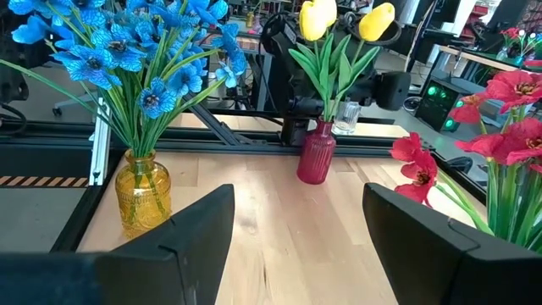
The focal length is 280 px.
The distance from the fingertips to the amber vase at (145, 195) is twenty-nine centimetres.
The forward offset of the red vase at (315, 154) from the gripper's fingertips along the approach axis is thirty-eight centimetres.
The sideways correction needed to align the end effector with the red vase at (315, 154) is seven centimetres to the right.
